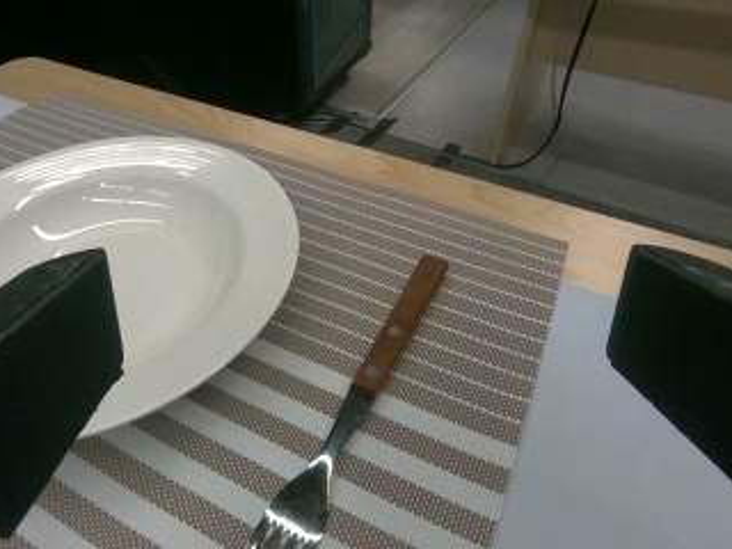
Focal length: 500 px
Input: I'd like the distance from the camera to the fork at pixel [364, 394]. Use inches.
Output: around 9 in
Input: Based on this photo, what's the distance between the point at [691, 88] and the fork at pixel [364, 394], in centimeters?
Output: around 138 cm
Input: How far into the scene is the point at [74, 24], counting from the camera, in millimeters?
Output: around 929 mm
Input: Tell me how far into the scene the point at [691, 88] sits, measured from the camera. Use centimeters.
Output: around 125 cm
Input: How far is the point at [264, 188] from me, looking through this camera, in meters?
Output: around 0.29 m
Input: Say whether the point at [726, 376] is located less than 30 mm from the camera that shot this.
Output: no
